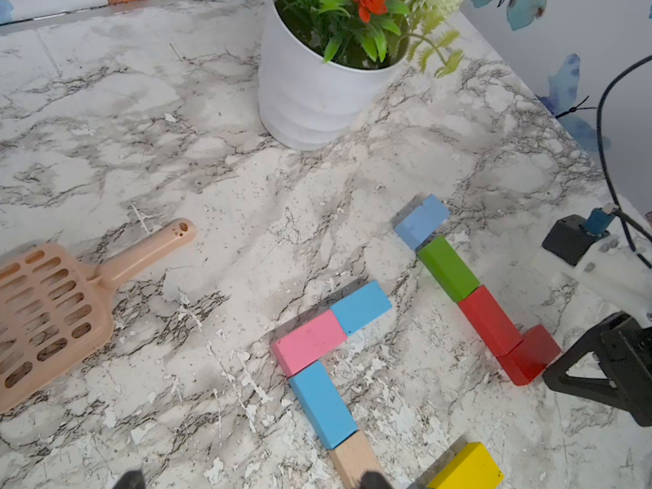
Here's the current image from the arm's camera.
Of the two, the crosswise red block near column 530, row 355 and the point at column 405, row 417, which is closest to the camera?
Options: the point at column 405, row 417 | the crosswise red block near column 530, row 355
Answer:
the point at column 405, row 417
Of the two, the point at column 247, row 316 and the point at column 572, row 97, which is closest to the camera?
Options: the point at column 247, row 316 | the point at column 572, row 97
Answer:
the point at column 247, row 316
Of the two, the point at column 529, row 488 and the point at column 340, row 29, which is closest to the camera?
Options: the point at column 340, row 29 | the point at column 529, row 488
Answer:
the point at column 340, row 29
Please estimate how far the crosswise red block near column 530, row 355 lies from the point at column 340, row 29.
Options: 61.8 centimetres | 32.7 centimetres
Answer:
32.7 centimetres
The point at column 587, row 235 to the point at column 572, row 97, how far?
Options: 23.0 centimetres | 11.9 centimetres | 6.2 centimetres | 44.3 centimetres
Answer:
44.3 centimetres
